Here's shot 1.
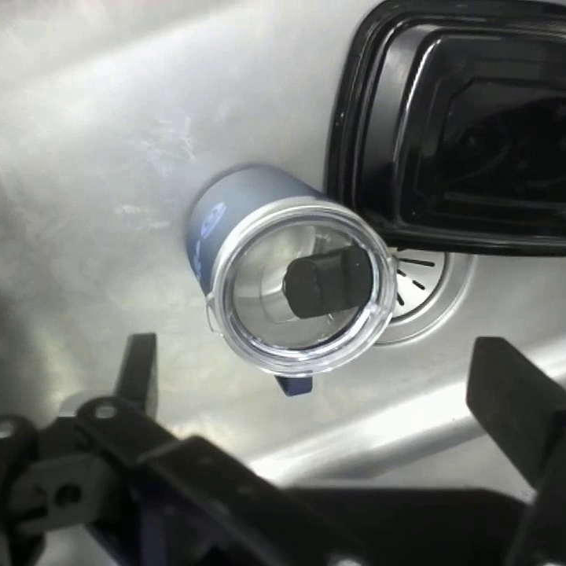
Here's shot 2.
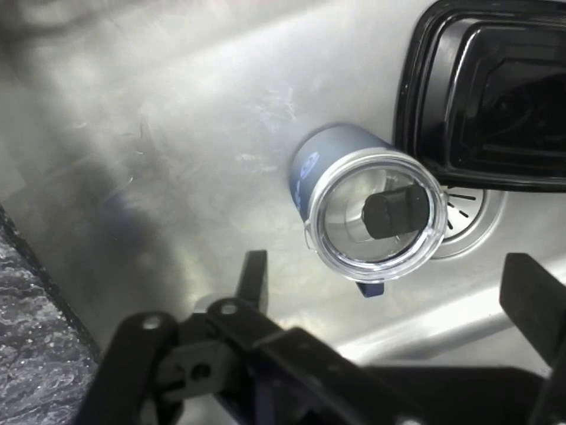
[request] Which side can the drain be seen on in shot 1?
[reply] right
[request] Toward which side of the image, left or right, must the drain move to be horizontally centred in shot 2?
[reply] left
